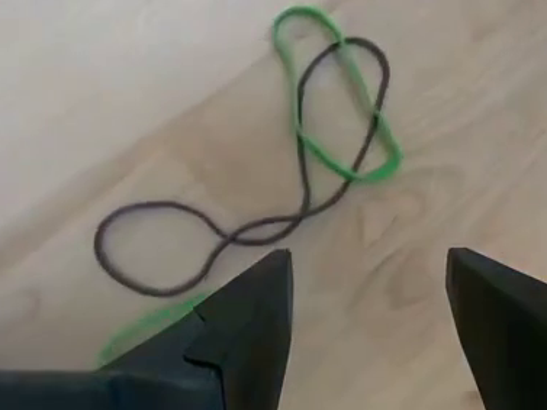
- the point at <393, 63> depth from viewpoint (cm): 18.2
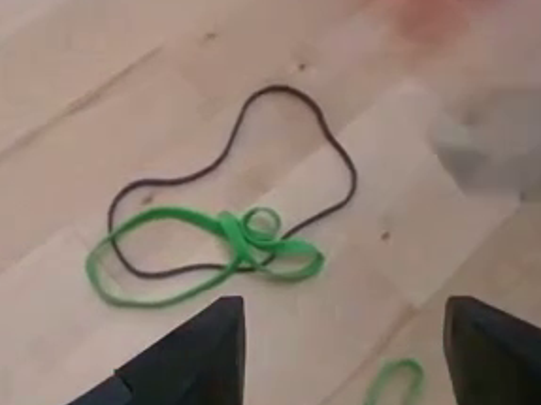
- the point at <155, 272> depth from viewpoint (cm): 28.0
